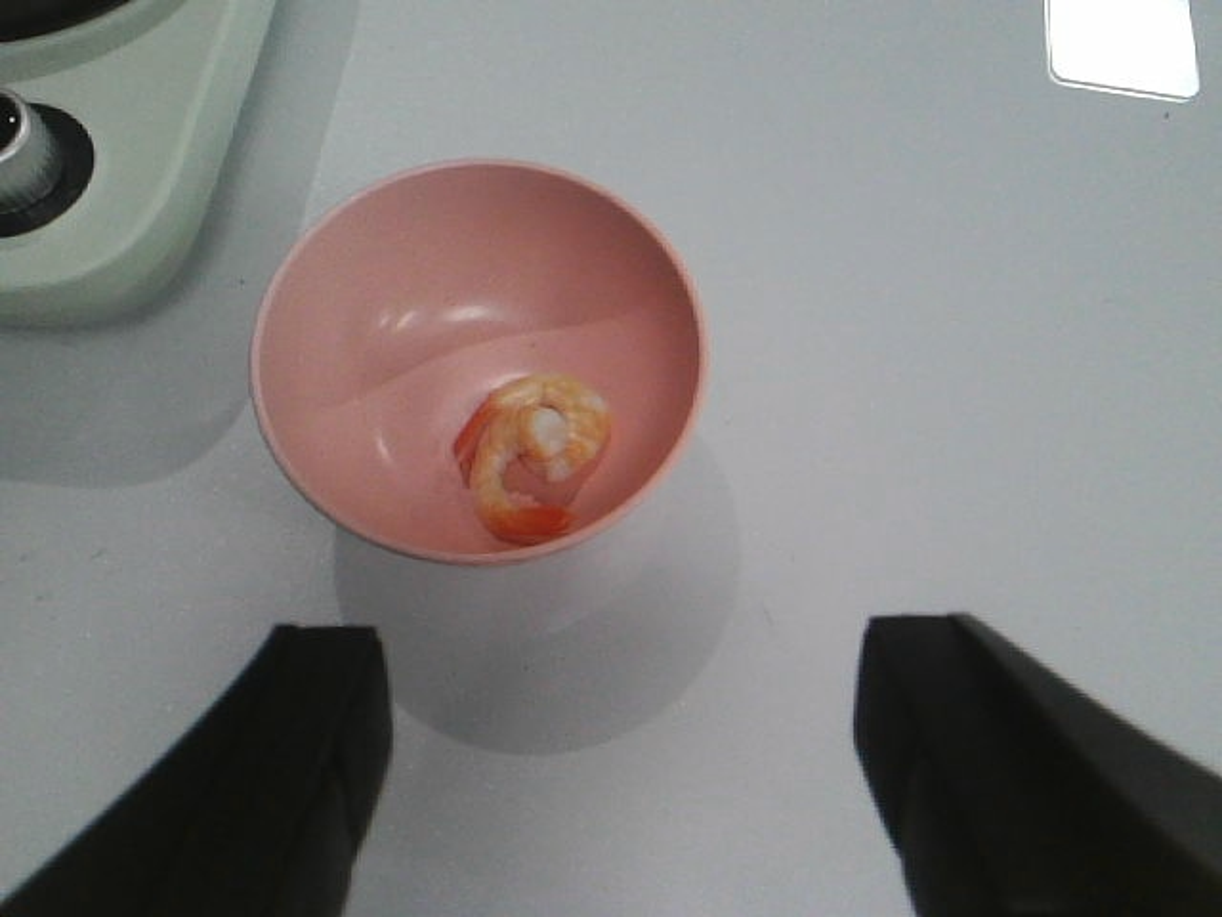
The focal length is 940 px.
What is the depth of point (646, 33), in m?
0.41
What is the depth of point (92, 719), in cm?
29.5
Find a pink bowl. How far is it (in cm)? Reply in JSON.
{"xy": [461, 277], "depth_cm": 33.0}
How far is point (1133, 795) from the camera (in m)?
0.07
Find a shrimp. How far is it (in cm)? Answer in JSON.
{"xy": [548, 421], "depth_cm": 30.5}
